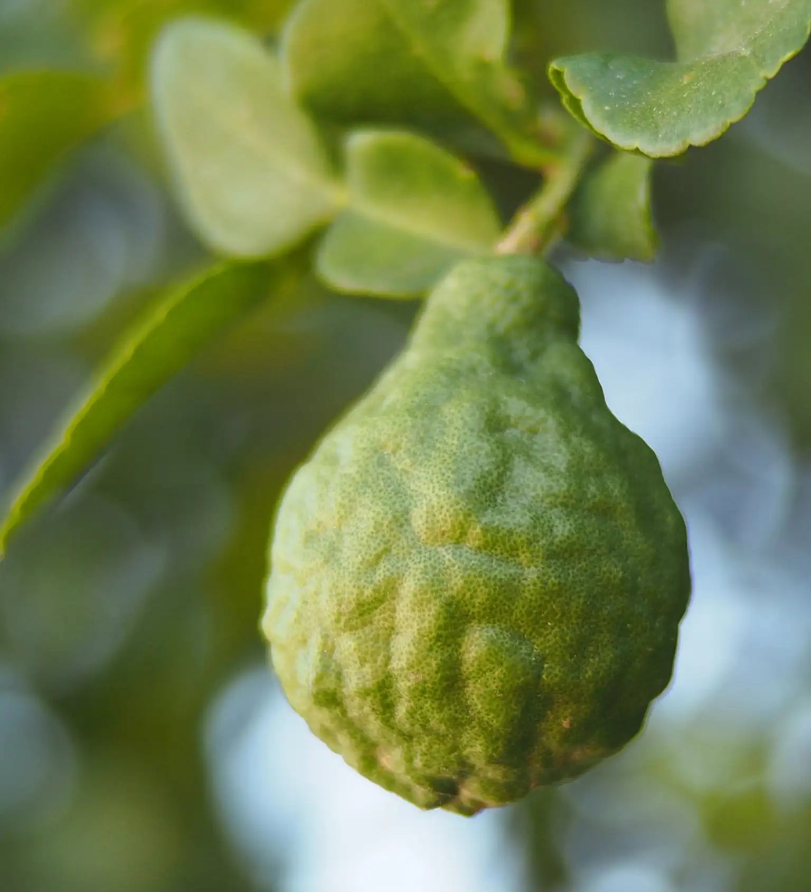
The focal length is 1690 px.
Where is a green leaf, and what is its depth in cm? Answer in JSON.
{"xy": [237, 141], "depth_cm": 24.5}
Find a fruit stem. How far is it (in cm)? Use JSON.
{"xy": [549, 202], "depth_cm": 21.9}
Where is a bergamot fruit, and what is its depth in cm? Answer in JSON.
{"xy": [477, 556], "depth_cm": 18.7}
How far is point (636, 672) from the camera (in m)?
0.192
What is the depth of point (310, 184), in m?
0.240
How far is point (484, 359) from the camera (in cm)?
20.6
